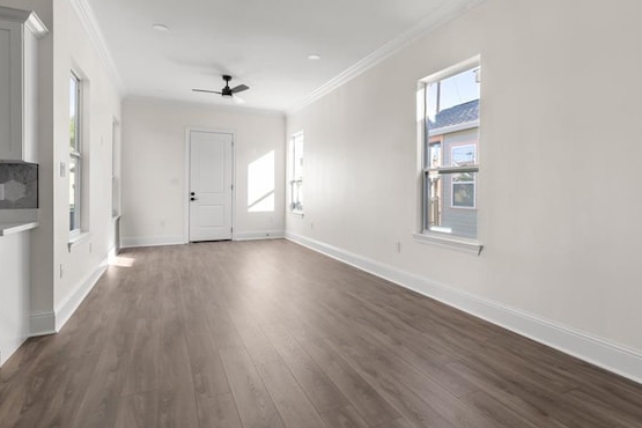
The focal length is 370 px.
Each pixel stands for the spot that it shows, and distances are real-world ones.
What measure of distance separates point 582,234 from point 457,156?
138 cm

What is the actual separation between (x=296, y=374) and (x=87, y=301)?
2.53m

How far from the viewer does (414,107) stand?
12.8ft

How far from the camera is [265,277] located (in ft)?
15.0

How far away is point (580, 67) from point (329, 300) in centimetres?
276

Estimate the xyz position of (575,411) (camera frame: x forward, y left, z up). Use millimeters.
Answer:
(1747, -1258, -974)

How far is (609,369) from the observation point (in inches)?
84.6

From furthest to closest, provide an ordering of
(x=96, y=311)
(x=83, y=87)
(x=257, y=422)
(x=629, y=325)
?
1. (x=83, y=87)
2. (x=96, y=311)
3. (x=629, y=325)
4. (x=257, y=422)

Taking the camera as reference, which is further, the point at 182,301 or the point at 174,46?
the point at 174,46

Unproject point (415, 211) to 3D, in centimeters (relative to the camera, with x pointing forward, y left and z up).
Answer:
(392, -103, 3)

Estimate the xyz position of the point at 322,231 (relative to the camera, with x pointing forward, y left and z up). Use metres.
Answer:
(6.28, -0.03, -0.31)

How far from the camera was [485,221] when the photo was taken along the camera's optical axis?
120 inches

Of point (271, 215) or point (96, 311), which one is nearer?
point (96, 311)

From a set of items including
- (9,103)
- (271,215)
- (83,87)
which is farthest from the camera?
(271,215)

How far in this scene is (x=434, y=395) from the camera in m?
1.92

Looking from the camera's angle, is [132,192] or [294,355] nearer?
[294,355]

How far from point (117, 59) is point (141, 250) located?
10.4 feet

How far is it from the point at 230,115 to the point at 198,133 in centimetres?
76

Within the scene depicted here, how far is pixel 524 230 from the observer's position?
107 inches

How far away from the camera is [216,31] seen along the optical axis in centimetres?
401

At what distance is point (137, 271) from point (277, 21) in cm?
356

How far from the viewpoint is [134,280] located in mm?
4432

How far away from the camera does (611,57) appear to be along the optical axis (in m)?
2.15
